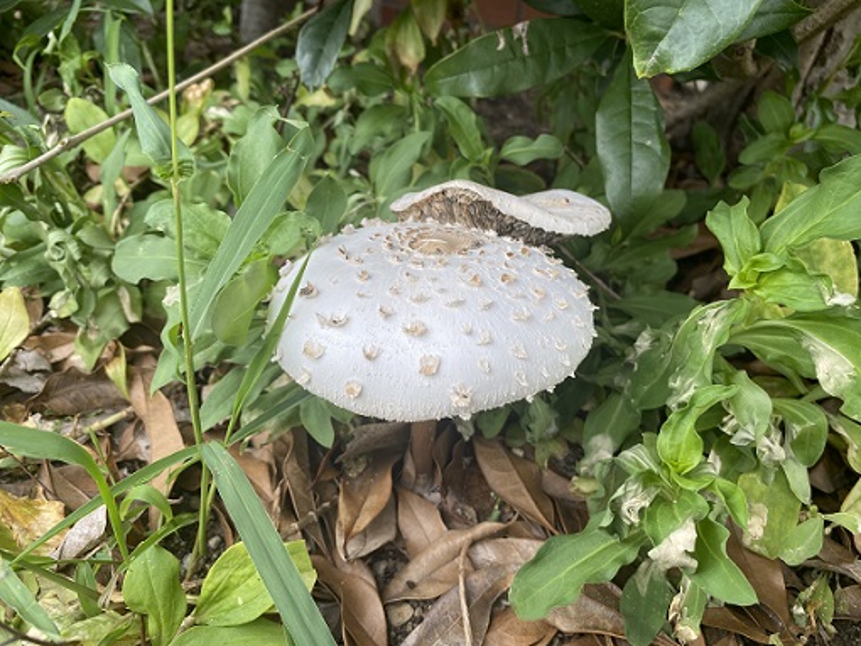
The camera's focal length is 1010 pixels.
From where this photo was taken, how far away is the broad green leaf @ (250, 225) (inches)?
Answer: 16.8 inches.
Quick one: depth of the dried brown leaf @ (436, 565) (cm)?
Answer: It's roughly 51.9 centimeters from the lens.
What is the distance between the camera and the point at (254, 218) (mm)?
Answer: Approximately 426 millimeters.
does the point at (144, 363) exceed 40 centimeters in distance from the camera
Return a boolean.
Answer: true
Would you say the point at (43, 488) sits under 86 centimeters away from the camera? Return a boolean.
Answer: true
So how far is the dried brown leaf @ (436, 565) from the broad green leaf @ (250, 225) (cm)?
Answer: Roughly 20.6 centimeters in a straight line.
